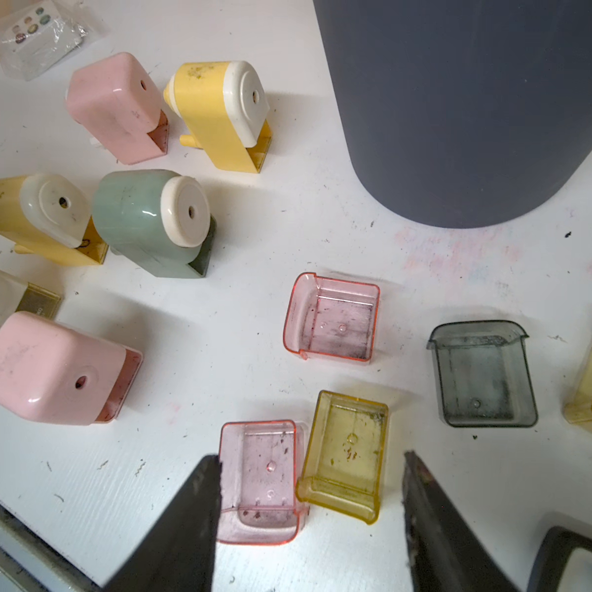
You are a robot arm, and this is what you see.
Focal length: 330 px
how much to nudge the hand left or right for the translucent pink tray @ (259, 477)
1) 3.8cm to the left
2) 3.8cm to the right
1
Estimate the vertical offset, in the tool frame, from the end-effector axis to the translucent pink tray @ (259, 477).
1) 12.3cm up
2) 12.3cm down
2
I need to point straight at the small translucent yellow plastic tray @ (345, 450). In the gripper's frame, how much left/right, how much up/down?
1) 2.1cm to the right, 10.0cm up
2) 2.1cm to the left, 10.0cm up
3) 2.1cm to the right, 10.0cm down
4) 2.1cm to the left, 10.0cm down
3
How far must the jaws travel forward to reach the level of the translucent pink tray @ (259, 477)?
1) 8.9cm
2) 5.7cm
1
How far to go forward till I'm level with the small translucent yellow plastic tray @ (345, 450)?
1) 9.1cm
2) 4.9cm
1
